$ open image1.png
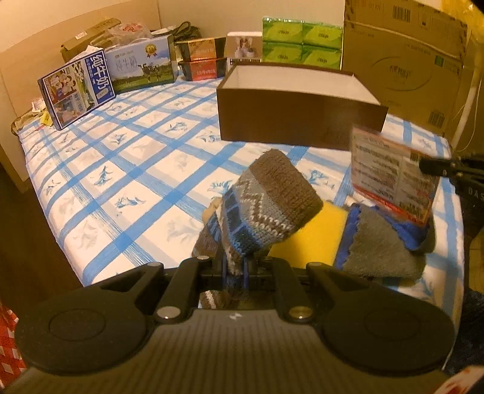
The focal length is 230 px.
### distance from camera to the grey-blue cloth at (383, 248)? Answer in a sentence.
The z-distance from the camera to the grey-blue cloth at (383, 248) is 22.7 cm.

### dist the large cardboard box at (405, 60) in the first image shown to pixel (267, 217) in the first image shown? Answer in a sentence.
The straight-line distance between the large cardboard box at (405, 60) in the first image shown and pixel (267, 217) in the first image shown is 70.6 cm.

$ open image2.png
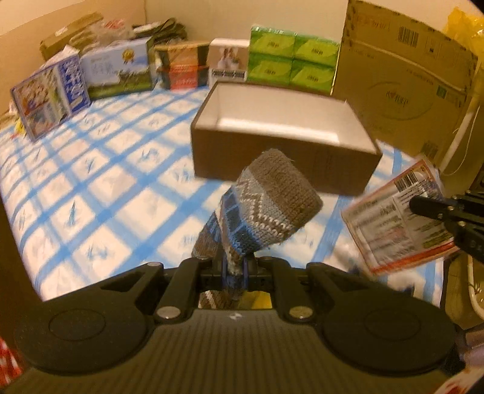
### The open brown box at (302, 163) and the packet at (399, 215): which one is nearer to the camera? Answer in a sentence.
Comparing the open brown box at (302, 163) and the packet at (399, 215), the smaller distance from the camera belongs to the packet.

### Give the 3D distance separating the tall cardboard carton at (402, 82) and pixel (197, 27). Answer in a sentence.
Between the tall cardboard carton at (402, 82) and pixel (197, 27), the distance is 130.9 cm.

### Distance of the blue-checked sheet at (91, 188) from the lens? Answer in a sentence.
Seen from the camera, the blue-checked sheet at (91, 188) lies at a depth of 40.8 cm.

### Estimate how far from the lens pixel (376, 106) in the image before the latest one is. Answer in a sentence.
Pixel (376, 106) in the image before the latest one appears at a camera distance of 34.7 cm.

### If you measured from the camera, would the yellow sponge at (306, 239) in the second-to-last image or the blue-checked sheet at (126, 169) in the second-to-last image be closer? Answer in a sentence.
Between the blue-checked sheet at (126, 169) in the second-to-last image and the yellow sponge at (306, 239) in the second-to-last image, the nearer to the camera turns out to be the yellow sponge.

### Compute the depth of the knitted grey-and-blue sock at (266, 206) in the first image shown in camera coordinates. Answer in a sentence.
Looking through the camera, the knitted grey-and-blue sock at (266, 206) in the first image shown is about 10.1 cm away.

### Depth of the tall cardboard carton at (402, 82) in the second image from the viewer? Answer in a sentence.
The range from the camera to the tall cardboard carton at (402, 82) in the second image is 42.7 cm.

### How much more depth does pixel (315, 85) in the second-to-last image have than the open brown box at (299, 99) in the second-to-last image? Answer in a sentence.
The depth of pixel (315, 85) in the second-to-last image exceeds that of the open brown box at (299, 99) in the second-to-last image by 18.4 cm.

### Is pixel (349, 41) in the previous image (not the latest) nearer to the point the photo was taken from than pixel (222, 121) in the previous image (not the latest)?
No.

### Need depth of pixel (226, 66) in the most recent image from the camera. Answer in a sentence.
Measured from the camera, pixel (226, 66) in the most recent image is 65.3 cm away.

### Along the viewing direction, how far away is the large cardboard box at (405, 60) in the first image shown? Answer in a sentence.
The large cardboard box at (405, 60) in the first image shown has a depth from the camera of 43.0 cm.

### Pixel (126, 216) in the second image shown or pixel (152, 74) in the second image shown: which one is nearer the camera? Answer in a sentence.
Checking pixel (126, 216) in the second image shown against pixel (152, 74) in the second image shown, the one with less depth is pixel (126, 216) in the second image shown.

